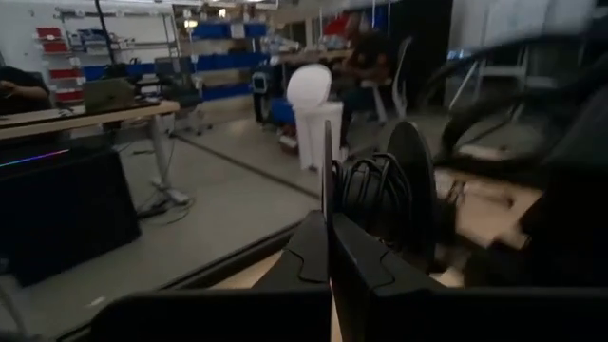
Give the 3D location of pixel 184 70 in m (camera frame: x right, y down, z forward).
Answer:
(-2.007, -1.703, 5.067)

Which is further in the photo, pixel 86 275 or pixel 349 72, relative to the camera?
pixel 349 72

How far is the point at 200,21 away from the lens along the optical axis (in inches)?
197.41

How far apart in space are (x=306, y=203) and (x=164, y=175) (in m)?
1.21

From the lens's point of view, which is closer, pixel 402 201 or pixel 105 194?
pixel 402 201

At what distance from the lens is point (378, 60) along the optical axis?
2.77 m

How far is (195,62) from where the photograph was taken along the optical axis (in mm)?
5109

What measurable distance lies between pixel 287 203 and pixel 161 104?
3.655 ft

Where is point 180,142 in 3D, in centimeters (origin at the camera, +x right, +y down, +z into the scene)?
(-166.3, -41.7, 404.9)

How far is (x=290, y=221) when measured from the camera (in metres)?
2.00

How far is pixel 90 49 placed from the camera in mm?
4225

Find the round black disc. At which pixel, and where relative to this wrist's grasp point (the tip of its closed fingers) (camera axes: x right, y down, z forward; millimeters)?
(414, 195), offset (36, -10, 19)

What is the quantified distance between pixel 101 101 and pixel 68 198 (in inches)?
26.10

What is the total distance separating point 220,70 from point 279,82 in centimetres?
204.0

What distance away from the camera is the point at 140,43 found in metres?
4.77

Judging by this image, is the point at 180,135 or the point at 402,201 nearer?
the point at 402,201

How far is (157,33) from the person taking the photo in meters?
4.83

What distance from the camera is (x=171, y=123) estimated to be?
14.162ft
